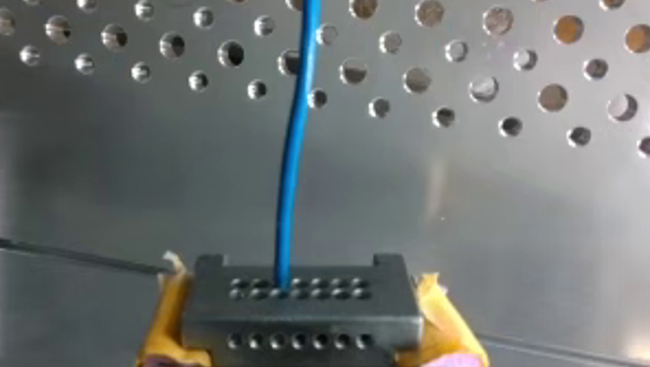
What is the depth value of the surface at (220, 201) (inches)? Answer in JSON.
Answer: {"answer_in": 8.8}
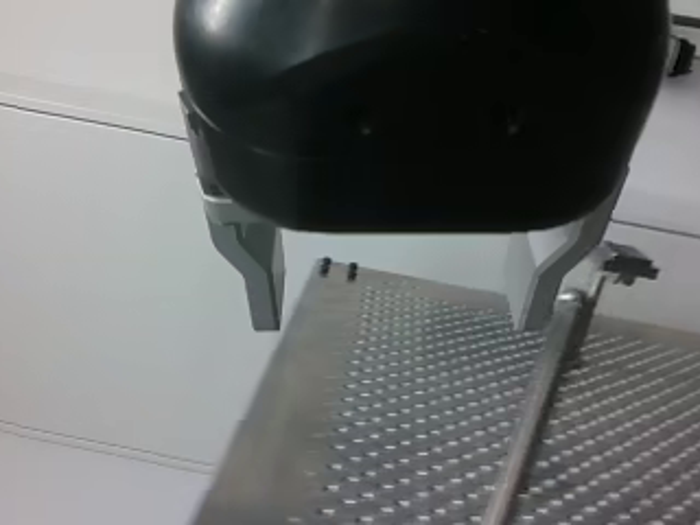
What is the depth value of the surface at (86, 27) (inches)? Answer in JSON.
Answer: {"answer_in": 53.1}
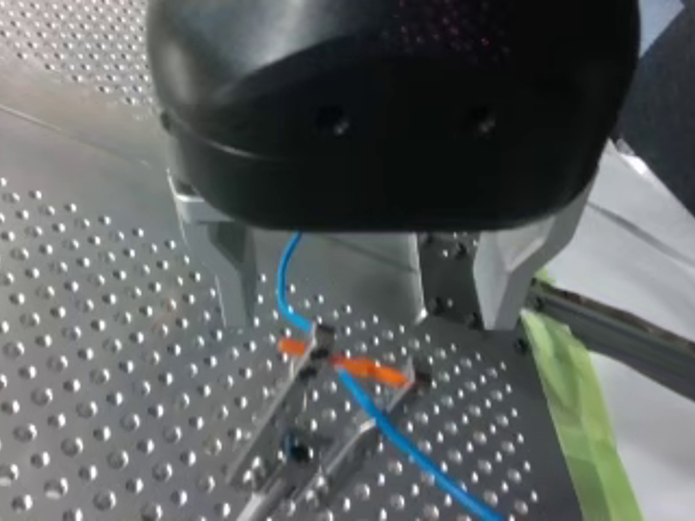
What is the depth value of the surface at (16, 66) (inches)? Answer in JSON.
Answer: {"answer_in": 18.1}
